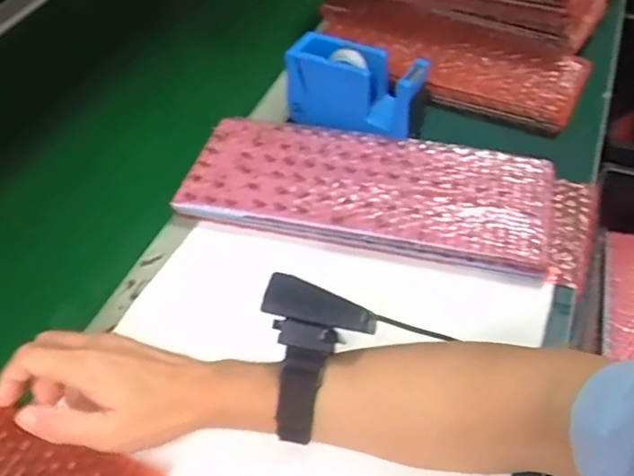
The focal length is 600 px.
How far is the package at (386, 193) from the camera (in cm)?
51.2
